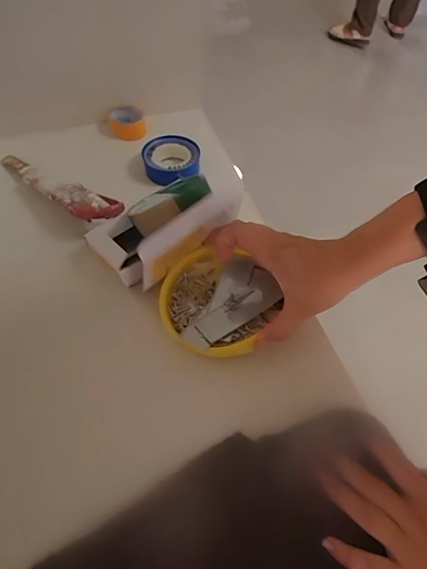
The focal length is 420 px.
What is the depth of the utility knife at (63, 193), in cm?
46.9
